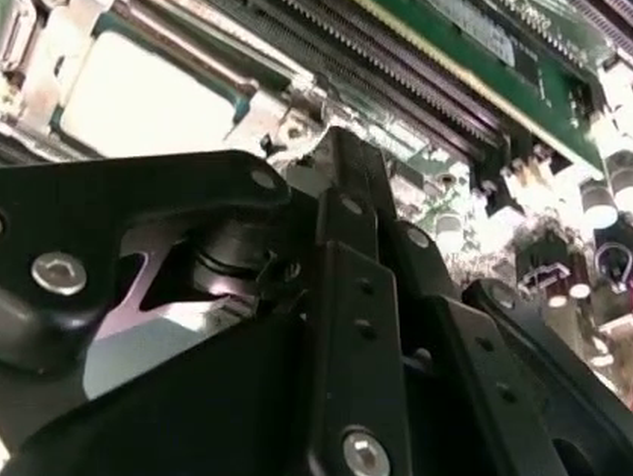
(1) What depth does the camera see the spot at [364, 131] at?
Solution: 16.1 centimetres
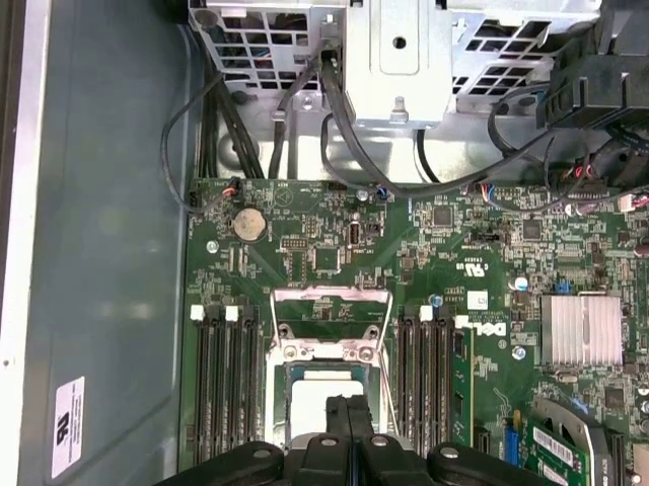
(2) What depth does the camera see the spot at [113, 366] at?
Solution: 17.0 centimetres
